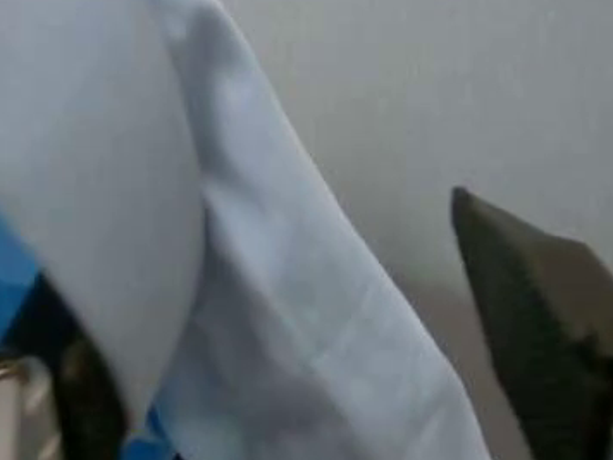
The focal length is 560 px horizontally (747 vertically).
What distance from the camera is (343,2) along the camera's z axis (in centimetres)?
51.5

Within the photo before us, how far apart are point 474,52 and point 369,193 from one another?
0.471ft

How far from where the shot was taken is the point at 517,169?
50.9 centimetres

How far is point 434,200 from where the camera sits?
548 millimetres

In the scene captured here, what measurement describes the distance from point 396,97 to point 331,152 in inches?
3.18

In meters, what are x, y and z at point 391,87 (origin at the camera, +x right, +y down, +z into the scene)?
(0.078, -0.099, 0.525)

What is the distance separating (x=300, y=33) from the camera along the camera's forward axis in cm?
53.9

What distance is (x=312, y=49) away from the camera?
0.541m

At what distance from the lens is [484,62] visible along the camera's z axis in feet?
1.600

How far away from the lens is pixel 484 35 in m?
0.480

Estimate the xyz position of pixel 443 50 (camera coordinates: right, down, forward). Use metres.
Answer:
(0.118, -0.117, 0.497)

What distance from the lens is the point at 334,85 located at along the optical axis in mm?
545

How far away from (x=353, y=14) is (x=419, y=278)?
20.9 centimetres

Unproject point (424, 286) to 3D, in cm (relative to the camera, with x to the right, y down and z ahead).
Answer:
(12.0, 4.3, 58.3)

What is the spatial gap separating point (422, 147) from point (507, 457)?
21.8 cm

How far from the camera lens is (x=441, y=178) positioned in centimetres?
53.7
